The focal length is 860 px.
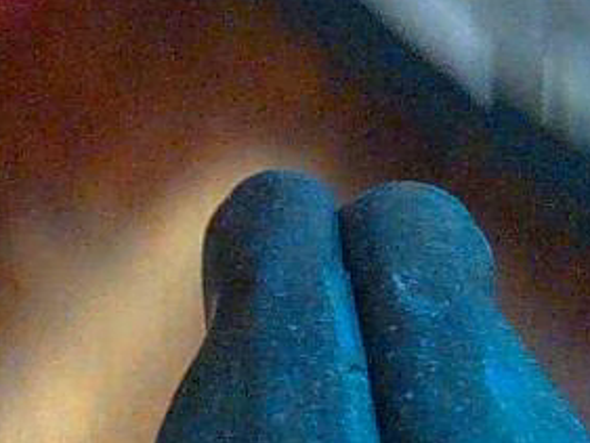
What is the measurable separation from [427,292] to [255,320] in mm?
15

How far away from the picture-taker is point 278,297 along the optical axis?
0.070 metres

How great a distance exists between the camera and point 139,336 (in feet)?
2.380

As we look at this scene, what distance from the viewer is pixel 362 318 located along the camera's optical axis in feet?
0.238

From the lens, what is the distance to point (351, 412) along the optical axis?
61 mm

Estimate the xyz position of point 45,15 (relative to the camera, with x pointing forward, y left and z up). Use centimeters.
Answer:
(76.3, 23.1, 18.9)

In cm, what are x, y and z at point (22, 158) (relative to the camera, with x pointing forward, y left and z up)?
(77.8, 25.5, 5.9)

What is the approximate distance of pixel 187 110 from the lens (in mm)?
786

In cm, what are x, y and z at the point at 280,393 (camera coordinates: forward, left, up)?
(6.1, 0.1, -1.2)

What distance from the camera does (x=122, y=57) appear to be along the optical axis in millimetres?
798

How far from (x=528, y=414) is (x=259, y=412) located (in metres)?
0.019

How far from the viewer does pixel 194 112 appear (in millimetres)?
785

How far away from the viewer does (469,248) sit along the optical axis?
0.081 meters

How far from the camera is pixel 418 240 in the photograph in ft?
0.261

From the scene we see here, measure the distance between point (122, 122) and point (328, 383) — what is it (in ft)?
2.449
